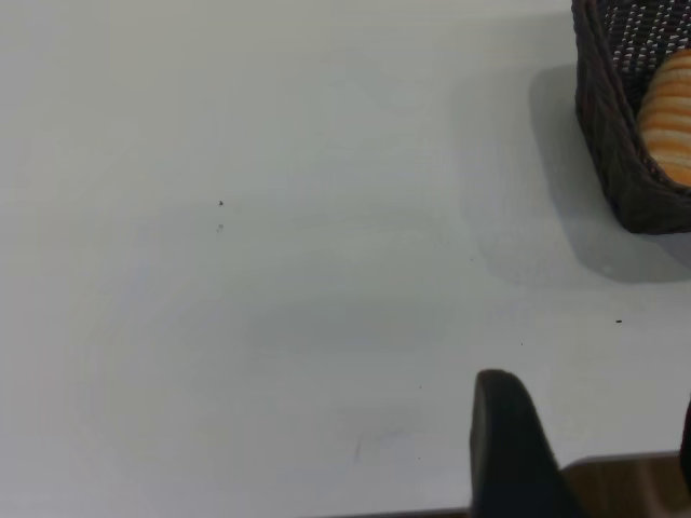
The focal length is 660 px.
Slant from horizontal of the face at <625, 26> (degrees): 73 deg
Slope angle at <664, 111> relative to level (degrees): 28 deg
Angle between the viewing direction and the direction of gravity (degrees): 28 deg
